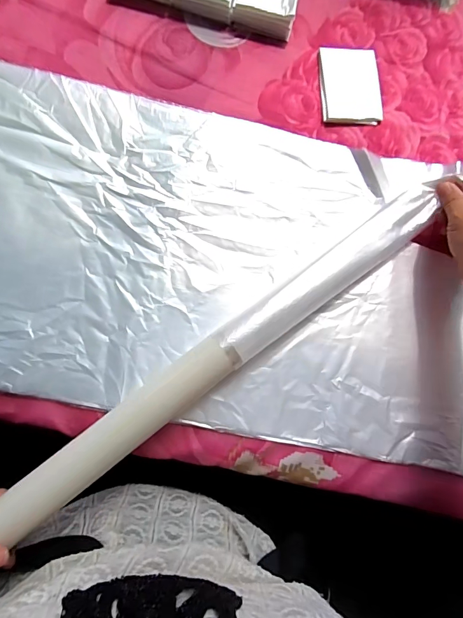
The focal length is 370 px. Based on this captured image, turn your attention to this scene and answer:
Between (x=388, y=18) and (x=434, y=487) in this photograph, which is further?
(x=388, y=18)

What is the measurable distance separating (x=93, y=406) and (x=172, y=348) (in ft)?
0.291

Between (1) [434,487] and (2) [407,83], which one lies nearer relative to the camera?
(1) [434,487]

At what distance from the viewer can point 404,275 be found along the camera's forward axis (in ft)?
1.245

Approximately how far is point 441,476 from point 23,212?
0.486 meters

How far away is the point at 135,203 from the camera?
0.361 metres

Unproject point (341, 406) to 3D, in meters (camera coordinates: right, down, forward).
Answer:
(0.109, 0.096, 0.360)

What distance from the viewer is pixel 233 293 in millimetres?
363

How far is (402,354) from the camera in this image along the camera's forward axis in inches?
14.57

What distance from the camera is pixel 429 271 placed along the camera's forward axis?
0.380 metres

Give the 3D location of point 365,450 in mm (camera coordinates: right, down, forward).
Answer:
(131, 138, 356)

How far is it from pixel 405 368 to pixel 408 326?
43mm

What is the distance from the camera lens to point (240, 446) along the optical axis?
1.154ft

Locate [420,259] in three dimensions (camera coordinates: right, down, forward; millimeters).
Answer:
(198, -52, 381)

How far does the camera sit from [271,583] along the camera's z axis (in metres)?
0.287

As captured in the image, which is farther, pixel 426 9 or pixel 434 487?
pixel 426 9

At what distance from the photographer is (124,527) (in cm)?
33.5

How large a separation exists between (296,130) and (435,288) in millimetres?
219

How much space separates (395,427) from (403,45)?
411 millimetres

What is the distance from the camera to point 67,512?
365mm

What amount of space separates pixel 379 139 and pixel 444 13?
0.173 metres
